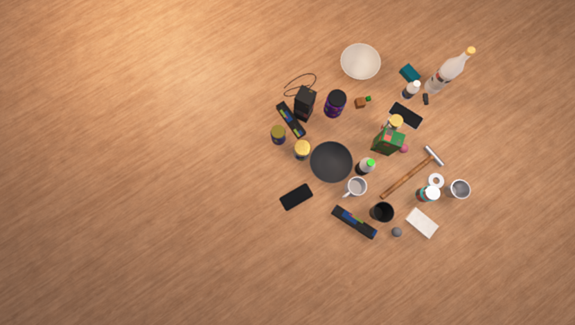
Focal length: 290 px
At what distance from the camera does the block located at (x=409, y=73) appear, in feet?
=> about 4.5 feet
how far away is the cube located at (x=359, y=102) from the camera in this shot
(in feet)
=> about 4.4 feet
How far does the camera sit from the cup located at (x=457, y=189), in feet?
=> about 4.2 feet
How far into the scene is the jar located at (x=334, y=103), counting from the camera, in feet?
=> about 4.0 feet
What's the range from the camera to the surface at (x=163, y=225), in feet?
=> about 4.1 feet
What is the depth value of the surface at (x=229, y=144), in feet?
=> about 4.3 feet
